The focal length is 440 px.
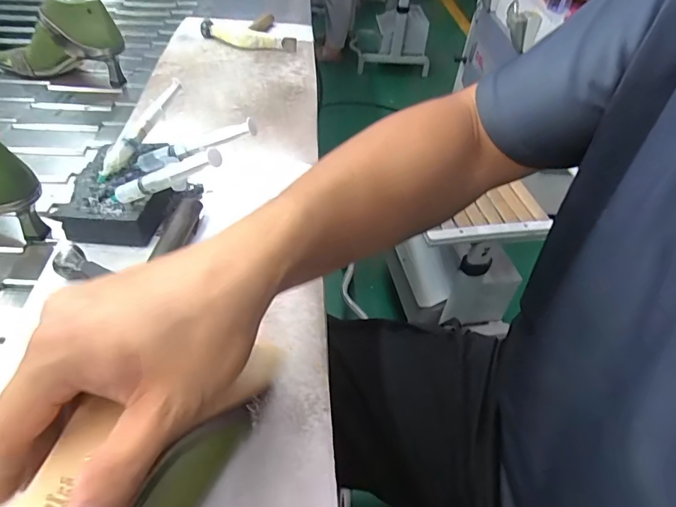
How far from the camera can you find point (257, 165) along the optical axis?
21.05 inches

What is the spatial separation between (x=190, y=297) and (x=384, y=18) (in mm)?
2471

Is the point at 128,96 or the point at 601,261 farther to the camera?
the point at 128,96

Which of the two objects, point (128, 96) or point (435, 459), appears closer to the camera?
point (435, 459)

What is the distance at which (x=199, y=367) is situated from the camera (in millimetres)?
192

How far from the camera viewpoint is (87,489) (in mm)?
172

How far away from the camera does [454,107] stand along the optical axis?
31.9 centimetres

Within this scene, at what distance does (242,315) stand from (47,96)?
738 millimetres

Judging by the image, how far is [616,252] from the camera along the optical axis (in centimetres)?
25.7

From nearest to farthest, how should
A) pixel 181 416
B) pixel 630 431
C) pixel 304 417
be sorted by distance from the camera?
pixel 181 416
pixel 630 431
pixel 304 417

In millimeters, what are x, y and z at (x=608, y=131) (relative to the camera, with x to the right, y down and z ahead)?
(164, -74, 274)

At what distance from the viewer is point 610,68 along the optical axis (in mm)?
259

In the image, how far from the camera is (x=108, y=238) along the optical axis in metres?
0.41

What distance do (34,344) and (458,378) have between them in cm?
43.8

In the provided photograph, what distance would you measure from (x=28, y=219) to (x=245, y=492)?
38.4 cm

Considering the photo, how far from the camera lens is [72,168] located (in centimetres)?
58.9

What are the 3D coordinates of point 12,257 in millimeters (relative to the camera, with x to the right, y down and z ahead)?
(-354, 4, 466)

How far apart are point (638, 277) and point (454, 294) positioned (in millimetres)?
819

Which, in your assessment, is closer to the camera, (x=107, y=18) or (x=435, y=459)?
(x=435, y=459)

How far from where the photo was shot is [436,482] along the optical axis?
1.613 feet

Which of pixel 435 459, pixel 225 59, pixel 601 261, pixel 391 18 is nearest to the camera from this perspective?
pixel 601 261

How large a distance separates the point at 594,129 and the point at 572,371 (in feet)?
0.50

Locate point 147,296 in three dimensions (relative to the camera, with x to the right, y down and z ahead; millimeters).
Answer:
(-83, 19, 189)
